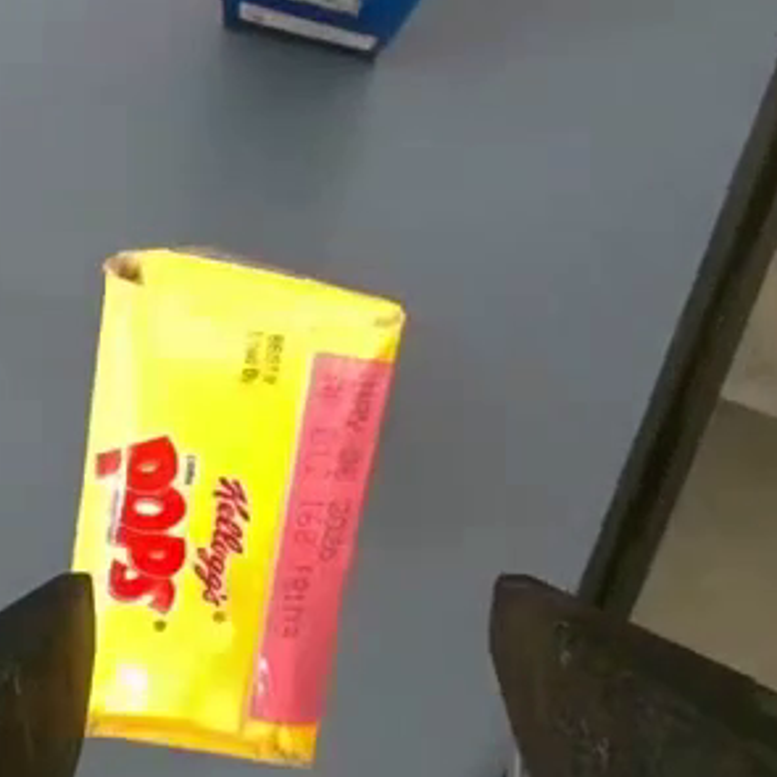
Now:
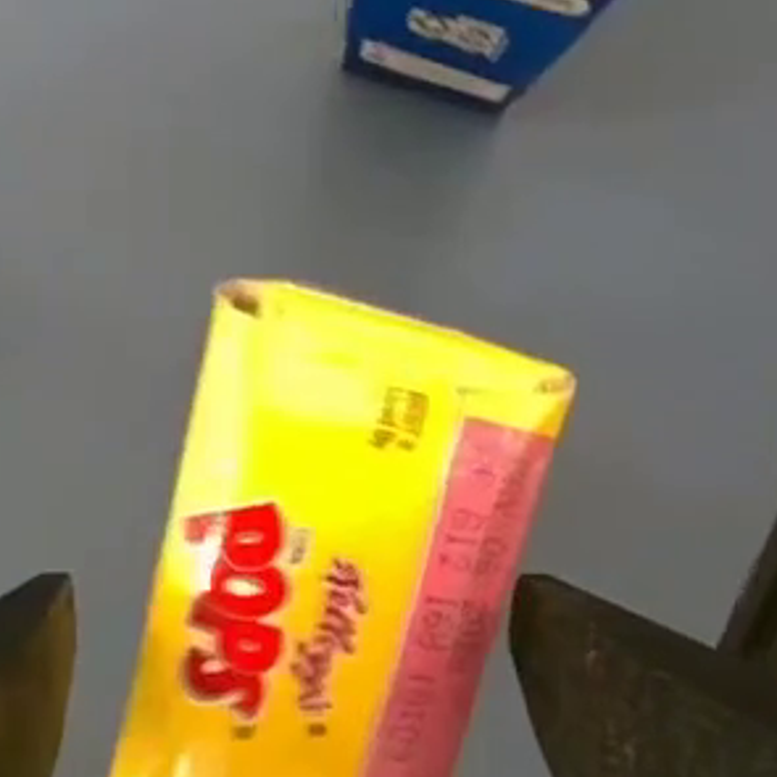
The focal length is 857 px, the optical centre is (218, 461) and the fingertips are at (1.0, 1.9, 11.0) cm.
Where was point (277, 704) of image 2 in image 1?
[186, 599]
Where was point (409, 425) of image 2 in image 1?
[270, 362]
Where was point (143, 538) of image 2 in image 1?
[69, 483]
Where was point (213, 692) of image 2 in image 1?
[133, 595]
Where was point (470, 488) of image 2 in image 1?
[324, 410]
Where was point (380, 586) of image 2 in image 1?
[258, 496]
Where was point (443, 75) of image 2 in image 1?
[316, 29]
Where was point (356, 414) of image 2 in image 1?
[227, 357]
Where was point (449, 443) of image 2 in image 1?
[303, 375]
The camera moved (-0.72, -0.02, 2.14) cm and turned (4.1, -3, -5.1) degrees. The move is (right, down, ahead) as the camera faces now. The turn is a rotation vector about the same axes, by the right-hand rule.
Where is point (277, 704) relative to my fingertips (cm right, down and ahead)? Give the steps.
In image 1: (186, 599)
Lens distortion: small
With the camera's turn undone = (186, 599) rotated by (-4.1, 3, 5.1) degrees = (216, 661)
Parallax in x = 216 - 277 = -61 px
Pixels from centre = 216 - 218 = -2 px
Depth = (focal length * move right - pixels from centre * move ahead) / parallax = (857 * (-0.72) - (-2) * 2.14) / (-61) = (-617.04 - (-4.28)) / (-61) = -612.76 / (-61) = 10.0 cm
Right of the camera = (x - centre x) * depth / focal length = (277 - 218) * 10.0 / 857 = 0.7 cm
Down from the camera = (y - centre y) * depth / focal length = (704 - 461) * 10.0 / 857 = 2.8 cm
Offset = (right, down, depth) - fingertips = (0.7, 2.8, 10.0) - (1.0, 1.9, 11.0) = (-0.3, 0.9, -1.0) cm
Between the fingers? yes
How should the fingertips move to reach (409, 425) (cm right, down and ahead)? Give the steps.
In image 1: (270, 362)
Lens distortion: small
With the camera's turn undone = (270, 362) rotated by (-4.1, 3, 5.1) degrees = (321, 430)
Parallax in x = 321 - 409 = -88 px
Pixels from centre = 321 - 218 = 103 px
Depth = (focal length * move right - pixels from centre * move ahead) / parallax = (857 * (-0.72) - 103 * 2.14) / (-88) = (-617.04 - 220.42) / (-88) = -837.46 / (-88) = 9.5 cm
Right of the camera = (x - centre x) * depth / focal length = (409 - 218) * 9.5 / 857 = 2.1 cm
Down from the camera = (y - centre y) * depth / focal length = (425 - 461) * 9.5 / 857 = -0.4 cm
Offset = (right, down, depth) - fingertips = (2.1, -0.4, 9.5) - (1.0, 1.9, 11.0) = (1.1, -2.3, -1.5) cm
Between the fingers? no
